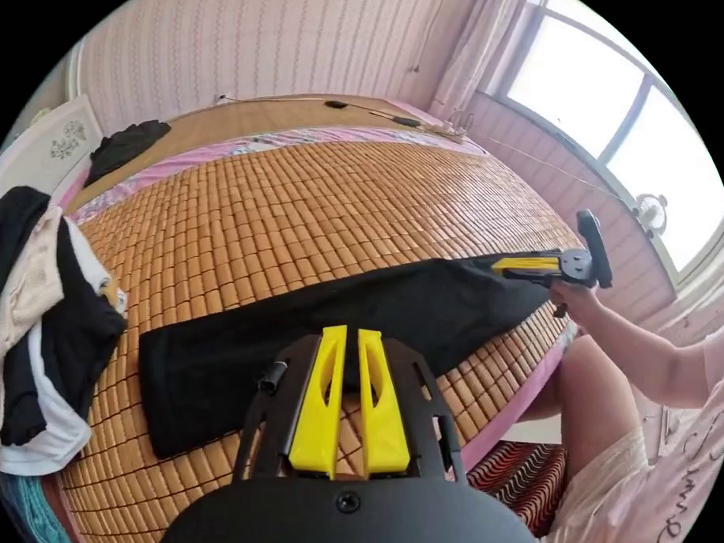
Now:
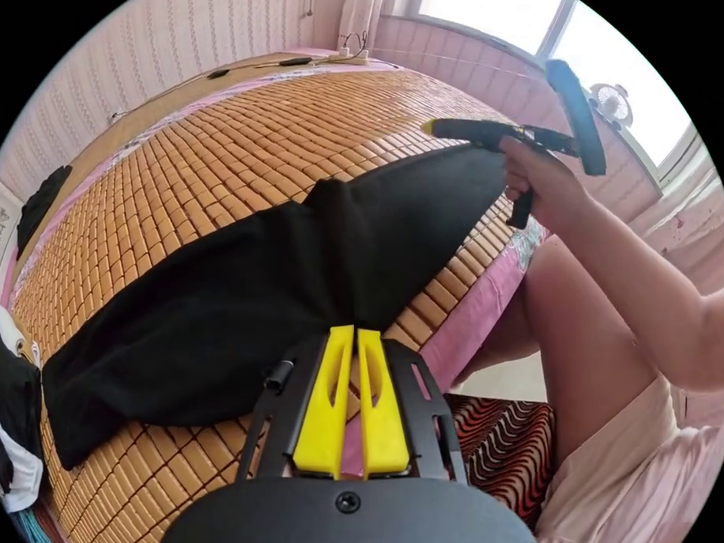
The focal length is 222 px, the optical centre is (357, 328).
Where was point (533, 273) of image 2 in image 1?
[566, 358]
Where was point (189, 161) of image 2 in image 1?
[348, 197]
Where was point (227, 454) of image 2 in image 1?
hidden
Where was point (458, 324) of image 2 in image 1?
[529, 386]
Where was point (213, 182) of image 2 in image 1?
[381, 233]
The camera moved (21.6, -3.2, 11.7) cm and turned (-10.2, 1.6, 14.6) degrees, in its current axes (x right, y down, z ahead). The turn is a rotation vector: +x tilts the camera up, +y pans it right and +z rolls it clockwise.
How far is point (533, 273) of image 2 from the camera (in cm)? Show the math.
Match in image 1: (566, 358)
Lens distortion: too large to triangulate
Depth ≈ 32.0 cm
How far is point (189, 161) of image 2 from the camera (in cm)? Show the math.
Match in image 1: (348, 197)
Lens distortion: too large to triangulate
Depth ≈ 28.7 cm
